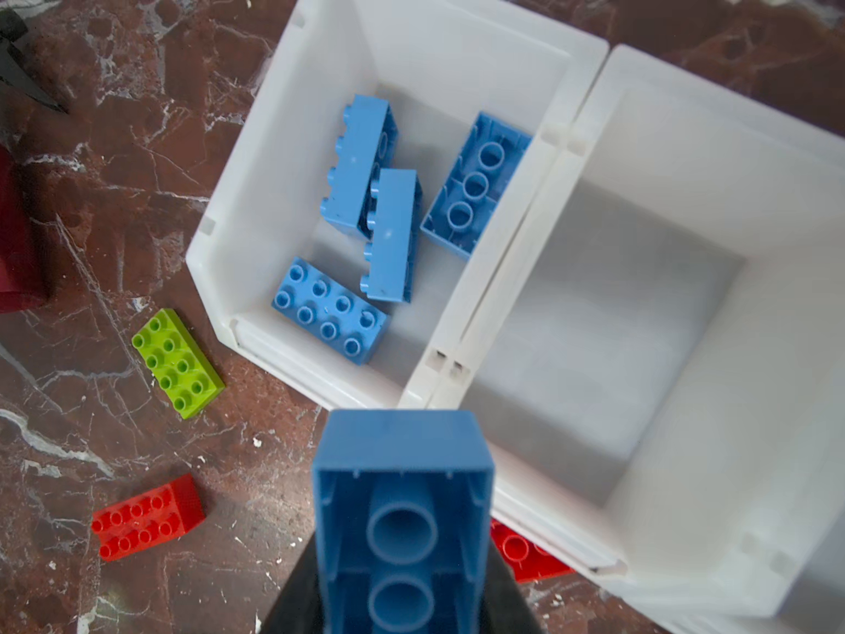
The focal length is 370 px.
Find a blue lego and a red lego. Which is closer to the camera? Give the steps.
Blue lego: pixel (403, 464), depth ≈ 6.3 cm
Red lego: pixel (151, 519), depth ≈ 23.8 cm
Compare the depths: 6.3 < 23.8
Answer: blue lego
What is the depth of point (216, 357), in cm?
24.8
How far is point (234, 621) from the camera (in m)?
0.25
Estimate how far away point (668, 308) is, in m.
0.20
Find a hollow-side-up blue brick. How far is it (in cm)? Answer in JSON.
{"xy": [494, 147], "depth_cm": 19.0}
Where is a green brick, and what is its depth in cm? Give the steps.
Position in the image: (173, 357)
Opposite edges: (148, 321), (205, 405)
Span in pixels = sqrt((205 - 148)^2 + (405 - 321)^2) = 102 px
Physical span ≈ 6.4 cm
Distance = focal length * physical span / span in pixels = 370 * 6.4 / 102 = 23.2 cm
